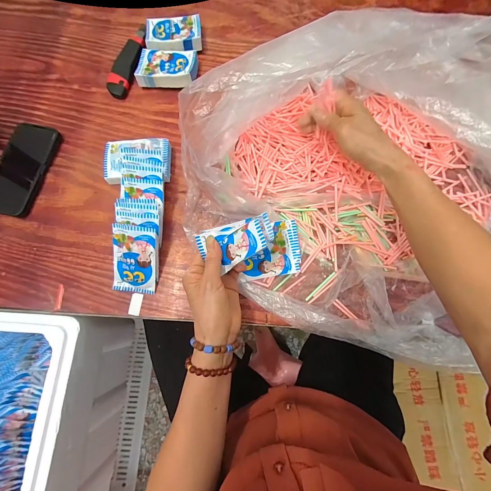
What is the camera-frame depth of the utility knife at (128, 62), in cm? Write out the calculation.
Edge pixels: (142, 24), (115, 98)
True size parallel to the image plane: about 15.4 cm
Size in the image = sqrt((142 - 115)^2 + (98 - 24)^2) = 79 px
Focal length: about 250 px
Distance = focal length * true size / size in the image = 250 * 15.4 / 79 = 48.7 cm
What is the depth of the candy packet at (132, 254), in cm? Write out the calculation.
Edge pixels: (135, 225), (135, 292)
True size parallel to the image plane: about 10.1 cm
Size in the image = 292 - 225 = 67 px
Distance = focal length * true size / size in the image = 250 * 10.1 / 67 = 37.7 cm
